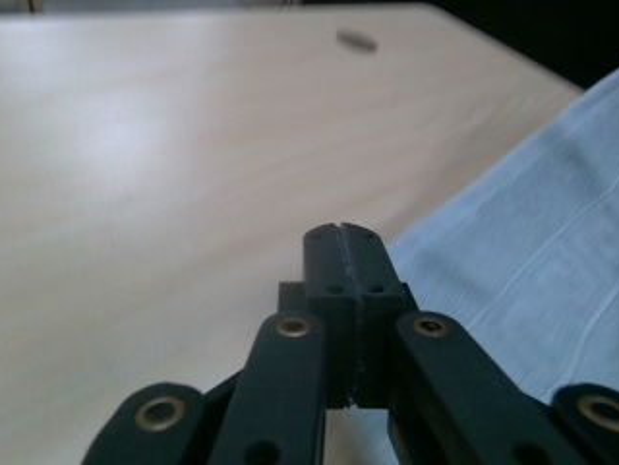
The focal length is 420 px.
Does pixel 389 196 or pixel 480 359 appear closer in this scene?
pixel 480 359

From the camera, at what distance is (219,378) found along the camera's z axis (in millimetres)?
172

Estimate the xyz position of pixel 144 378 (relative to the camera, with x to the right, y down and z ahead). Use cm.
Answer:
(-6.6, 5.8, 16.4)

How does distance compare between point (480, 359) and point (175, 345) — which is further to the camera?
point (175, 345)

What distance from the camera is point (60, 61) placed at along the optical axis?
29.9 centimetres

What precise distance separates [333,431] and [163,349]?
0.255 ft

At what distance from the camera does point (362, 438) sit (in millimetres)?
169

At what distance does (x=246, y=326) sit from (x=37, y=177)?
14.1cm

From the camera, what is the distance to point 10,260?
7.24 inches

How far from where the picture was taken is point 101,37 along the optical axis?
336 mm

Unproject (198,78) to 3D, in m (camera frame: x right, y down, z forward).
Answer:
(-0.089, -0.122, 0.330)

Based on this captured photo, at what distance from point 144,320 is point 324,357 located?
0.139m

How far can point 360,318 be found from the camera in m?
0.081

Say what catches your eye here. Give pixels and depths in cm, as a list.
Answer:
- towel (565, 241): 26.7 cm

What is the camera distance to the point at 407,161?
32.5 cm

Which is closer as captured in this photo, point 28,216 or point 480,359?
point 480,359

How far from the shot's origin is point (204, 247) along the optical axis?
0.217m

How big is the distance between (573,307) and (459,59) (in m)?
0.376
